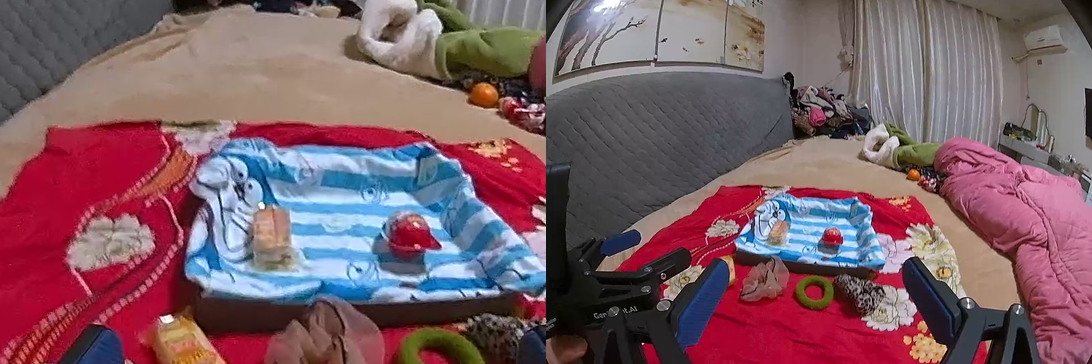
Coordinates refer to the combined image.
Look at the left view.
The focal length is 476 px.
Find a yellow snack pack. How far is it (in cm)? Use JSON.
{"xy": [191, 357], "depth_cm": 32.6}
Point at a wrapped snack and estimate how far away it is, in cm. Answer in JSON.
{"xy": [273, 238], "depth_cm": 47.0}
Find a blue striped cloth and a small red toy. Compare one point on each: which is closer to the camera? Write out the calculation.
Blue striped cloth: pixel (333, 204), depth: about 58.0 cm
Small red toy: pixel (410, 236), depth: about 47.9 cm
Compare the depths: 47.9 < 58.0
Closer to the camera: small red toy
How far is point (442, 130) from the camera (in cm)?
87.0
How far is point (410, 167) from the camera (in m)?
0.600
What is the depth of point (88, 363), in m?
0.091
